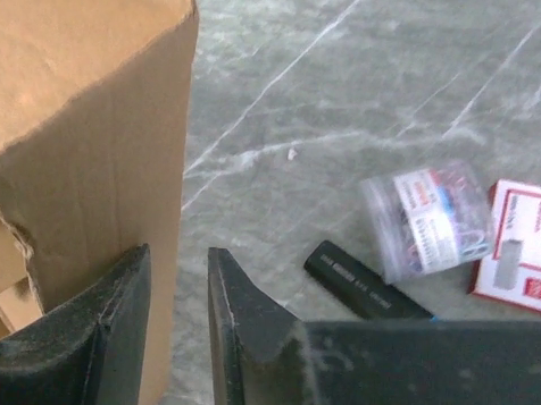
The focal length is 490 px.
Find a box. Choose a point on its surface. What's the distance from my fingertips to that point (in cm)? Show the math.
Where the fingertips would meet: pixel (179, 259), depth ≈ 14.9 cm
Box: pixel (519, 273), depth ≈ 26.0 cm
Ahead = object depth - fingertip depth = 26.0 - 14.9 = 11.1 cm
Right of the fingertips ≈ 17.6 cm
Down from the fingertips ≈ 2.2 cm
Total distance = √(ahead² + right² + down²) = √(11.1² + 17.6² + 2.2²) = 20.9 cm
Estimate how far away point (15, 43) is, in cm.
10.0
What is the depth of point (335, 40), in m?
0.366
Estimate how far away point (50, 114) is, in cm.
8.8
